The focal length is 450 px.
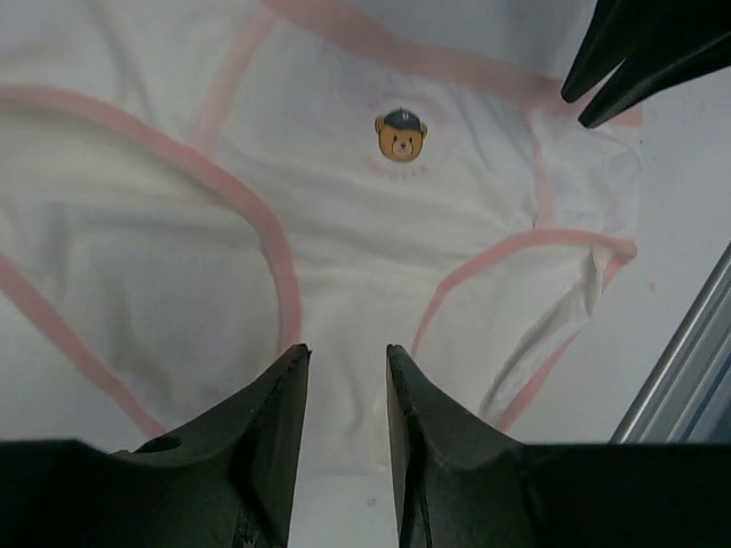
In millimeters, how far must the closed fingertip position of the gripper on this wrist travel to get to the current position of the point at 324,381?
65

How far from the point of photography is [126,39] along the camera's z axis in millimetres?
151

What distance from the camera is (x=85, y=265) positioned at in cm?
15.9

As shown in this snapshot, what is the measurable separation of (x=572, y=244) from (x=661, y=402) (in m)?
0.155

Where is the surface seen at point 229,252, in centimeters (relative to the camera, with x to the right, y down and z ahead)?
(-5.8, -1.0, 17.8)

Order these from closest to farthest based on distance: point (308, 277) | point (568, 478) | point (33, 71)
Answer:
point (568, 478) → point (33, 71) → point (308, 277)

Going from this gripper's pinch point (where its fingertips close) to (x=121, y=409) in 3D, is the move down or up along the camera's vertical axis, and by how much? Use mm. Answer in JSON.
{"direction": "down", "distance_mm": 27}

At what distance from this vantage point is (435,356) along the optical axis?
229 millimetres

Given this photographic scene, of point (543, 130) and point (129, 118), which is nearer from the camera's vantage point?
point (129, 118)

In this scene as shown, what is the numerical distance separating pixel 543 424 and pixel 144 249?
24.2cm

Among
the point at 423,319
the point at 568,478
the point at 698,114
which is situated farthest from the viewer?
the point at 698,114

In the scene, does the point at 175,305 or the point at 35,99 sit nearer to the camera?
the point at 35,99

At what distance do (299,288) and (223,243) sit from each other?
37 millimetres

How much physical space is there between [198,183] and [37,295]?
0.068 m

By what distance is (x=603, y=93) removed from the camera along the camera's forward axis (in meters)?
0.177

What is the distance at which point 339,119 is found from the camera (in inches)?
7.34

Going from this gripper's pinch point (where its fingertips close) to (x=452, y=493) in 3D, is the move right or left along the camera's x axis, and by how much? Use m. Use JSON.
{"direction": "right", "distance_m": 0.017}

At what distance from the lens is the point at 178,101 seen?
16.1cm

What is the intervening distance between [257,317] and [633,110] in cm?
23.9

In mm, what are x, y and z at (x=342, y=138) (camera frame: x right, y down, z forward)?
(-13, -59, 188)

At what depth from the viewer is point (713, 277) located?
1.047ft

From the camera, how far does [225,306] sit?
7.16 inches

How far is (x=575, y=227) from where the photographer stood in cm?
25.3

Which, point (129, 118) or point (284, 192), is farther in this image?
point (284, 192)

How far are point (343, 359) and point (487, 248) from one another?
93mm

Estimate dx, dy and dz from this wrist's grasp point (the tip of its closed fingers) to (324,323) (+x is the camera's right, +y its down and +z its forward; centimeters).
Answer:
(-1.3, -0.4, 5.3)

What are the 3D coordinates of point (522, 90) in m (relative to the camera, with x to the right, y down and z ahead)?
(0.075, -0.093, 0.221)
